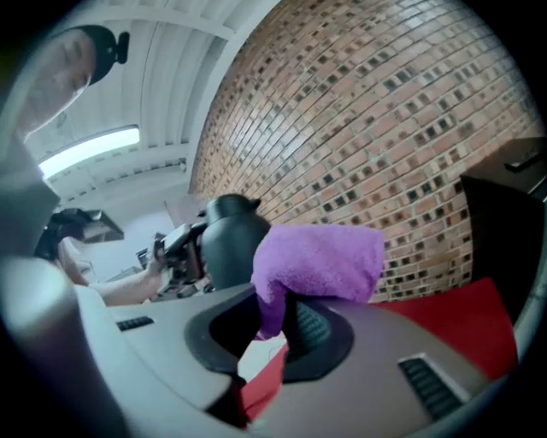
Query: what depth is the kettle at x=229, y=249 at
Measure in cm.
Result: Roughly 17.3 cm.
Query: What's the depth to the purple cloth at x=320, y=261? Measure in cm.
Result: 8.4 cm.
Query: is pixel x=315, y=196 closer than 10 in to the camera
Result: nope
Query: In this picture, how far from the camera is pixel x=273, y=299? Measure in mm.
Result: It's about 87 mm away.
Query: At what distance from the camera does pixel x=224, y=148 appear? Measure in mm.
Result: The depth is 1015 mm.
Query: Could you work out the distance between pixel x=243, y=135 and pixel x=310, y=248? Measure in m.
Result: The distance is about 0.989 m.
